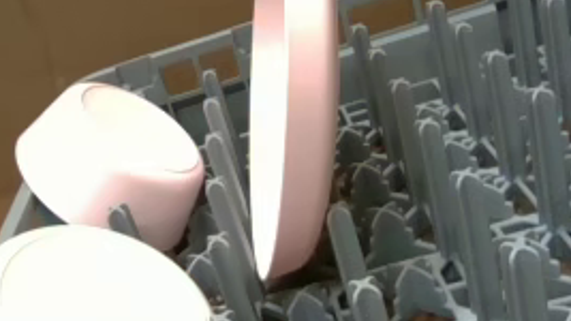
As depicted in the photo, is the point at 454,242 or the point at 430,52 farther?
the point at 430,52

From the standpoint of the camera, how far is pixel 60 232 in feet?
0.923

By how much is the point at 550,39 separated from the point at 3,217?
45.4 centimetres

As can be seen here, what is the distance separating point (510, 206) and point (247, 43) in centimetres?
23.0

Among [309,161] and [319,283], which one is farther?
[319,283]

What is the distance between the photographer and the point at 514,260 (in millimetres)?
251

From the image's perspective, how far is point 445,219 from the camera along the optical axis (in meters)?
0.371

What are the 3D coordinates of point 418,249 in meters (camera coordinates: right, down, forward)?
(0.069, 0.048, 0.396)

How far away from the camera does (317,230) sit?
0.300 m

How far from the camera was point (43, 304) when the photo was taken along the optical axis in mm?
241

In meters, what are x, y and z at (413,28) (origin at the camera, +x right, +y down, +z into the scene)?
(0.093, -0.098, 0.543)

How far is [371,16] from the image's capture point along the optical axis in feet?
1.790

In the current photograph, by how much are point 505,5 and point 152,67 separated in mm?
263

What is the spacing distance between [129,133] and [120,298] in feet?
0.513

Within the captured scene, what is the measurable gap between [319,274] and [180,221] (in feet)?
0.282

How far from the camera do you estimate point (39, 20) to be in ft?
1.865

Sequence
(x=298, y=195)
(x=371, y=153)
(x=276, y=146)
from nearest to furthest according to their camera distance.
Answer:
(x=298, y=195), (x=276, y=146), (x=371, y=153)

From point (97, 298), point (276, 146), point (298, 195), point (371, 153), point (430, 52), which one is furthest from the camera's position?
point (430, 52)

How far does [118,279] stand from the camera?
0.885 ft

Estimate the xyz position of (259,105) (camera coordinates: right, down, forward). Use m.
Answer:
(-0.017, -0.034, 0.435)

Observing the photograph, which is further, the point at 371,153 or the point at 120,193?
the point at 371,153

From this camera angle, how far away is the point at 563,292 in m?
0.346

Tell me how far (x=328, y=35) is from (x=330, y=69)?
0.043ft
